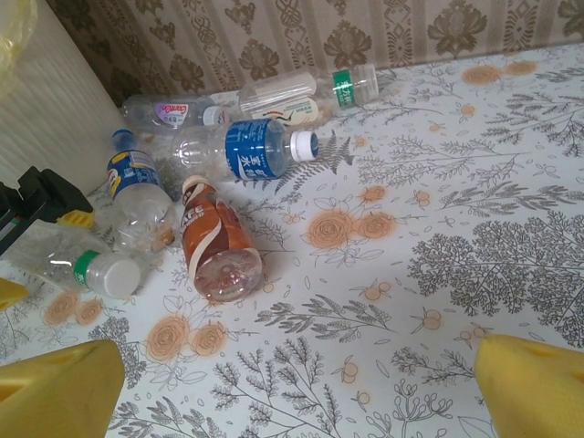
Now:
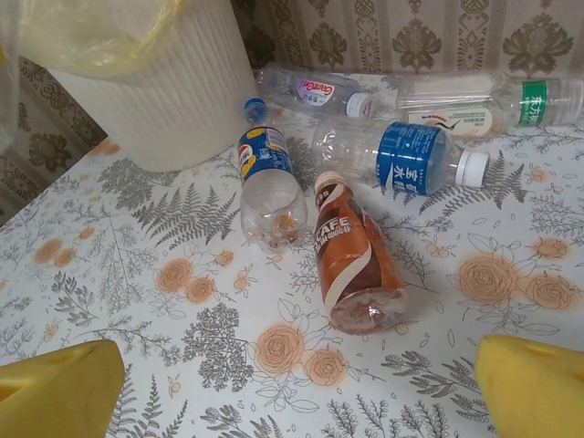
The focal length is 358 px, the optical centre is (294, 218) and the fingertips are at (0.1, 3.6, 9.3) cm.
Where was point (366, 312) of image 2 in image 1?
[229, 278]
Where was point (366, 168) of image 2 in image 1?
[220, 165]
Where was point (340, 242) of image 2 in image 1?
[196, 225]
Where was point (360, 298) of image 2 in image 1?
[217, 265]
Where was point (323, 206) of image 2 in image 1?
[186, 204]
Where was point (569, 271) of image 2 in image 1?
[387, 206]
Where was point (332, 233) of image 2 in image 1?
[190, 220]
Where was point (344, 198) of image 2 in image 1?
[204, 193]
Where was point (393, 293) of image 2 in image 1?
[242, 253]
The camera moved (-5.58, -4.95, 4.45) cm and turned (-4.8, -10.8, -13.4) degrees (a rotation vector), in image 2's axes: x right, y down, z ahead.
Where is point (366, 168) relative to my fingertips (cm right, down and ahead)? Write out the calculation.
Match in image 1: (220, 165)
Lens distortion: small
Without the rotation = (220, 165) rotated by (4.8, 10.8, 13.4) degrees = (305, 127)
Disparity in x = 305 - 366 = -61 px
Pixels from centre = 305 - 294 = 11 px
Depth = (focal length × move right - pixels from centre × move ahead) / disparity = (358 × (-5.58) - 11 × 4.45) / (-61) = (-1997.64 - 48.95) / (-61) = -2046.59 / (-61) = 33.6 cm
Right of the camera = (x - centre x) × depth / focal length = (366 - 294) × 33.6 / 358 = 6.8 cm
Down from the camera = (y - centre y) × depth / focal length = (168 - 218) × 33.6 / 358 = -4.7 cm
From the fingertips = (right, down, depth) - fingertips = (6.8, -4.7, 33.6) - (0.1, 3.6, 9.3) = (6.7, -8.3, 24.3) cm
If I closed now, would that point be between the fingertips? no
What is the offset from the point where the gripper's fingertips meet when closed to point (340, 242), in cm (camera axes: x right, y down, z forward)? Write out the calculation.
Match in image 1: (196, 225)
Lens distortion: small
Without the rotation = (196, 225) rotated by (4.8, 10.8, 13.4) degrees = (269, 181)
Disparity in x = 269 - 340 = -71 px
Pixels from centre = 269 - 294 = -25 px
Depth = (focal length × move right - pixels from centre × move ahead) / disparity = (358 × (-5.58) - (-25) × 4.45) / (-71) = (-1997.64 - (-111.25)) / (-71) = -1886.39 / (-71) = 26.6 cm
Right of the camera = (x - centre x) × depth / focal length = (340 - 294) × 26.6 / 358 = 3.4 cm
Down from the camera = (y - centre y) × depth / focal length = (242 - 218) × 26.6 / 358 = 1.8 cm
From the fingertips = (right, down, depth) - fingertips = (3.4, 1.8, 26.6) - (0.1, 3.6, 9.3) = (3.3, -1.8, 17.3) cm
If I closed now, would that point be between the fingertips? no
